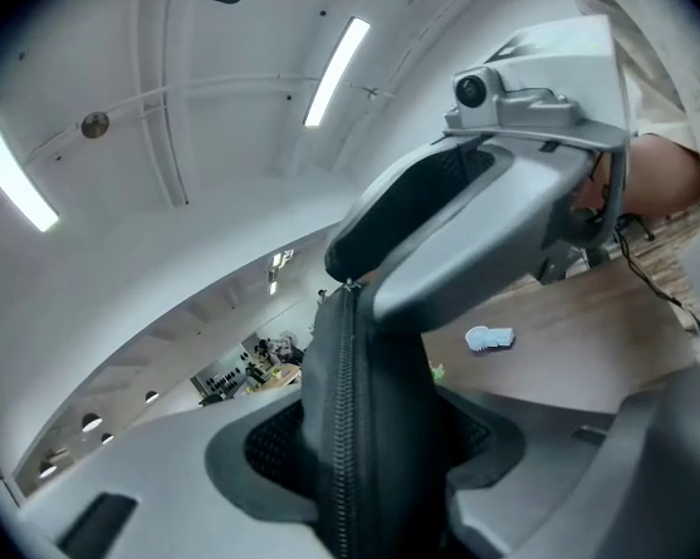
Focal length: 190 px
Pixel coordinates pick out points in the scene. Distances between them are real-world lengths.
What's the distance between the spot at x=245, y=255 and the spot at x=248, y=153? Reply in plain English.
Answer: distance from the spot at x=245, y=255 to the spot at x=248, y=153 is roughly 1.46 m
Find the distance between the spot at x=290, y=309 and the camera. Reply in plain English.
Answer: As far as I can tell, the spot at x=290, y=309 is 5.07 m from the camera.
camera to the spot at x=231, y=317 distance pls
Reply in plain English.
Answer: As far as I can tell, the spot at x=231, y=317 is 4.51 m from the camera.
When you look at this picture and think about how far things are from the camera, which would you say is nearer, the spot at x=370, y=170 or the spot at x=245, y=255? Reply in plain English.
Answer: Checking the spot at x=370, y=170 against the spot at x=245, y=255, the one with less depth is the spot at x=245, y=255.
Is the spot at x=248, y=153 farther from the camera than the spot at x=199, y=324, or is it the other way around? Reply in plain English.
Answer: Comparing how far the spot at x=248, y=153 and the spot at x=199, y=324 are from the camera, the farther is the spot at x=199, y=324.
